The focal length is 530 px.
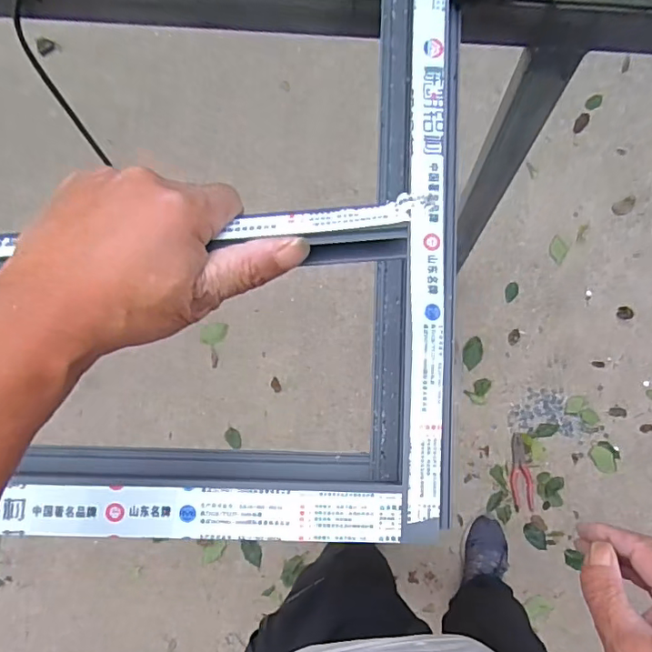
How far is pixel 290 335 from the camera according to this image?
1.360 metres

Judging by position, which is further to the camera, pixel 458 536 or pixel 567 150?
pixel 567 150

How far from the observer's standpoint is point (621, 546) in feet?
1.044

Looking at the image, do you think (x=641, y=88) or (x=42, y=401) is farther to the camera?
(x=641, y=88)

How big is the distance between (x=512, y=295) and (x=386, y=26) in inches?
37.03

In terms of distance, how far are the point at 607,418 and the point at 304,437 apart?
0.780 meters

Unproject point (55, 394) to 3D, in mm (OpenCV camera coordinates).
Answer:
(-132, 37, 269)

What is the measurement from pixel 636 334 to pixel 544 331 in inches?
9.25

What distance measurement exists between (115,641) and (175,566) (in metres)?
0.234

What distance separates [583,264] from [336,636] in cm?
121.1

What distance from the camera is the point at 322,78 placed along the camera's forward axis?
56.97 inches

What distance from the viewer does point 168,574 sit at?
1.230 m

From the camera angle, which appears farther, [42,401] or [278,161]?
[278,161]

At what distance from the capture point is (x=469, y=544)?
1.192 metres

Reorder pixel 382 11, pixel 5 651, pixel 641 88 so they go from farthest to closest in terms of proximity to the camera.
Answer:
pixel 641 88
pixel 5 651
pixel 382 11

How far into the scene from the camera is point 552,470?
4.118 ft

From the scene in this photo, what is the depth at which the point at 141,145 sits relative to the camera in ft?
4.576

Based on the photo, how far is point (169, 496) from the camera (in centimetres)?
38.9

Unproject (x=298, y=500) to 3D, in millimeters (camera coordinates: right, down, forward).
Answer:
(-20, 134, 382)

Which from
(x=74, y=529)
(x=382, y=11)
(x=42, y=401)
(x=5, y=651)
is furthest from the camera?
(x=5, y=651)

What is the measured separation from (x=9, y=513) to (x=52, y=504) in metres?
0.030

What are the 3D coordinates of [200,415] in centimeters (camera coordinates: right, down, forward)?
(-30.9, 23.6, 132.3)

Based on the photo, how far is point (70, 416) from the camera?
130.9 centimetres
